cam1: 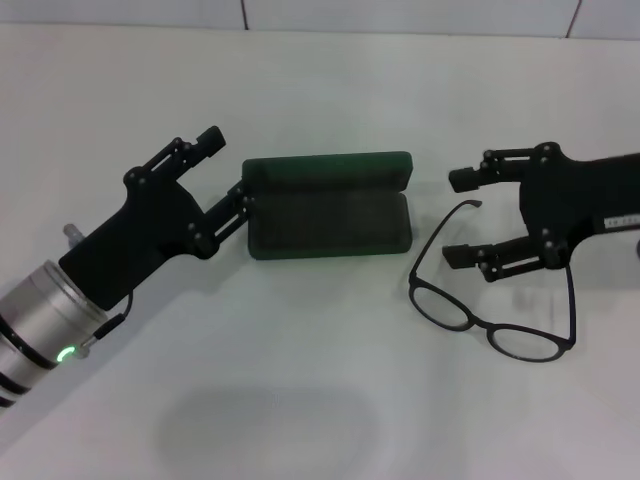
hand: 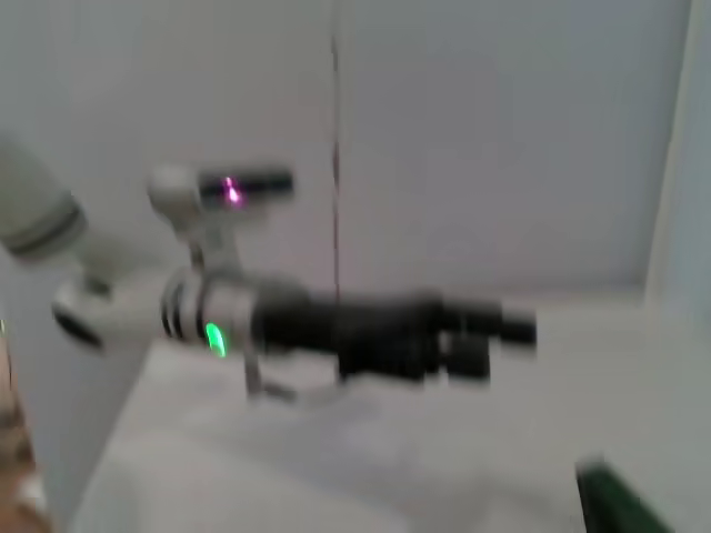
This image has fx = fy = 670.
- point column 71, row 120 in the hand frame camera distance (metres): 0.704
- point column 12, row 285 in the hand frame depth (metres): 0.710
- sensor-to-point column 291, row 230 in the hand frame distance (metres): 0.781
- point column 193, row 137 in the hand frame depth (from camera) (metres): 0.728
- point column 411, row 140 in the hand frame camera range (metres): 0.758
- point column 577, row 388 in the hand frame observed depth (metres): 0.583
